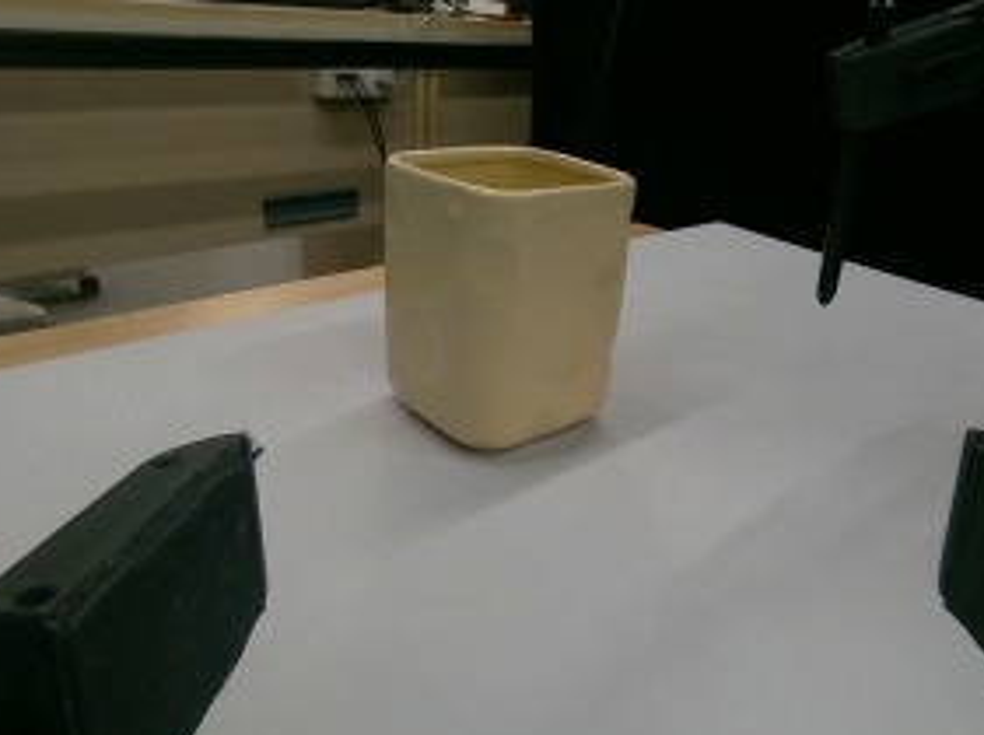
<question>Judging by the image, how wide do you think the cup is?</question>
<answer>0.097 m</answer>
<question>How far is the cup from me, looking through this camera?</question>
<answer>0.276 m</answer>
